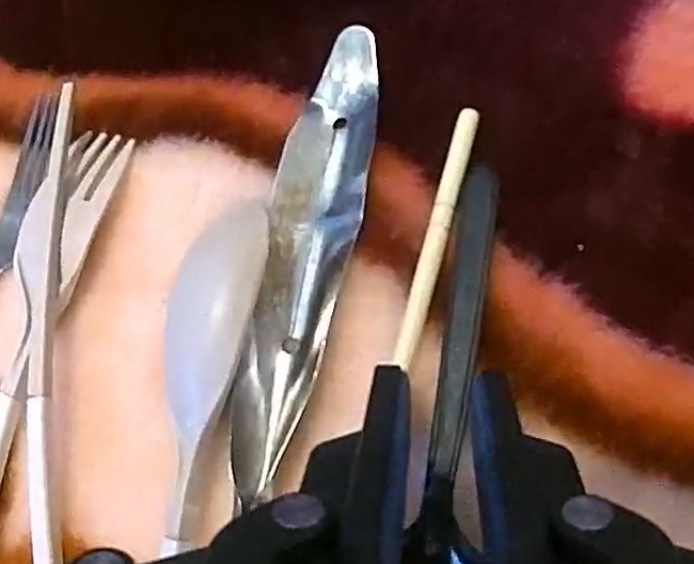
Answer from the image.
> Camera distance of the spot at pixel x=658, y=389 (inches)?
4.6 in
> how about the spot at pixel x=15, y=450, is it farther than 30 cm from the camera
nope
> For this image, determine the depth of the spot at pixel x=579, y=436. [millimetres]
120 mm
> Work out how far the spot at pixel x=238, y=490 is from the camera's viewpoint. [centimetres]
13.1 cm
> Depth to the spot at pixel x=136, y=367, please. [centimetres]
15.5 cm
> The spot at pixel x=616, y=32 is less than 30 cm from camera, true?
yep
